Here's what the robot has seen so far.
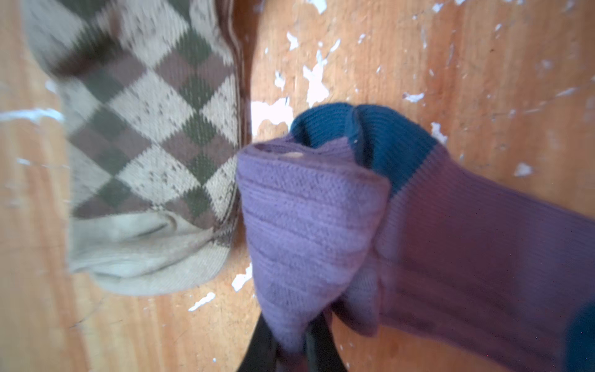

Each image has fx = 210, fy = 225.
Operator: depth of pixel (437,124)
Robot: 0.097 m or so.
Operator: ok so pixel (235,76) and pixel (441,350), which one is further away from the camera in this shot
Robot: Pixel (441,350) is the more distant one.
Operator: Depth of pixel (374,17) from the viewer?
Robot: Estimated at 0.090 m.
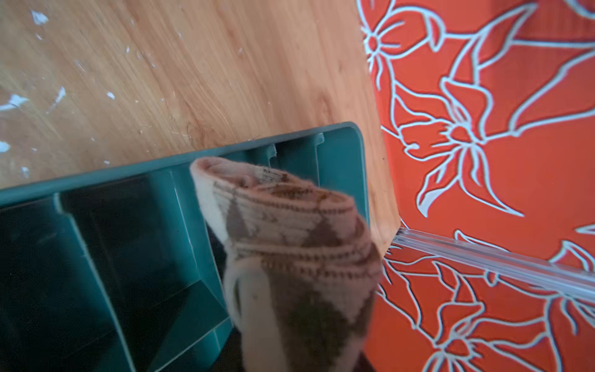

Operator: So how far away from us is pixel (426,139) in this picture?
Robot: Close to 0.426 m.
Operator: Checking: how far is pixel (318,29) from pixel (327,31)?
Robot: Approximately 0.019 m.
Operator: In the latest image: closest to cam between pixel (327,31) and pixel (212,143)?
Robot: Pixel (212,143) is nearer.
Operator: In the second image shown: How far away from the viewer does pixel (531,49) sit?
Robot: About 0.281 m.
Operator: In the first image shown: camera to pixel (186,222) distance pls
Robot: It's about 0.097 m away.
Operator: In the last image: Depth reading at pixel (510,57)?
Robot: That's 0.296 m.
